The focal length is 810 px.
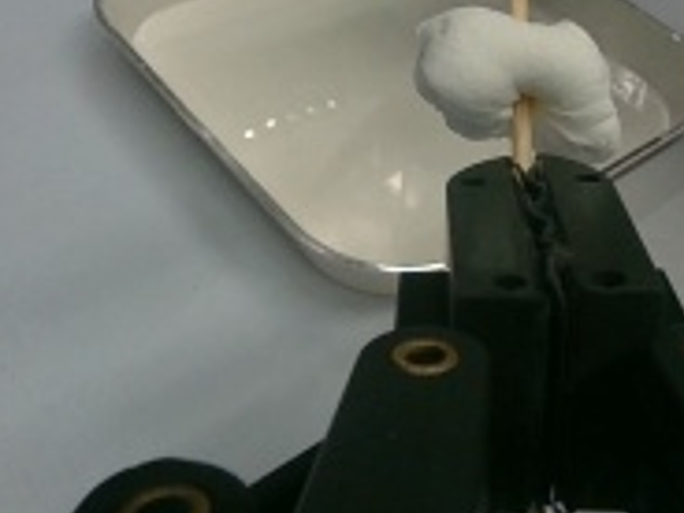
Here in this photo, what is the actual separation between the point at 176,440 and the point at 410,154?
10.2cm

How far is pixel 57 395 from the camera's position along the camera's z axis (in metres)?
0.183

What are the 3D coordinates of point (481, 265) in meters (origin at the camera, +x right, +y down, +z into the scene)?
(0.015, 0.001, 0.084)

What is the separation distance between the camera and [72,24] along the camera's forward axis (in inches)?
10.48

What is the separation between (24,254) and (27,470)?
0.187 feet

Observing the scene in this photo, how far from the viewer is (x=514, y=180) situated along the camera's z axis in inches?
4.15

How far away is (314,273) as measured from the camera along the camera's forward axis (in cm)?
20.6

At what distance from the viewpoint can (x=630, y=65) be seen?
0.853 ft

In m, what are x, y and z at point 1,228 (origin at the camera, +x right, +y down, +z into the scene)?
(-0.083, -0.007, 0.212)

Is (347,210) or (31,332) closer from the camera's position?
(31,332)

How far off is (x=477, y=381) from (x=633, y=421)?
0.064 ft

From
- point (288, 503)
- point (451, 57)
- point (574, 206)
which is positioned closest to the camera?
point (288, 503)

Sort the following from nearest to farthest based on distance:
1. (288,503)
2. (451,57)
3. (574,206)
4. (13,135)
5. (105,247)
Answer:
(288,503), (574,206), (451,57), (105,247), (13,135)

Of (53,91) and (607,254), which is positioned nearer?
(607,254)

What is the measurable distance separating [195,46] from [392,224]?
93 millimetres

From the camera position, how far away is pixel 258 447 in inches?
6.94

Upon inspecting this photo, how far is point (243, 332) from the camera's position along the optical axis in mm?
194

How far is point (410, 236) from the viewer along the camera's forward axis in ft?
0.695

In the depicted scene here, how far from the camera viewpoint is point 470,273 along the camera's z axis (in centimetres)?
8.2

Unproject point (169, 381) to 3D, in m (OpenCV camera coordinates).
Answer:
(-0.037, 0.027, 0.186)

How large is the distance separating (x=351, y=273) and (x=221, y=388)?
38mm

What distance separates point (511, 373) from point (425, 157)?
0.157 meters
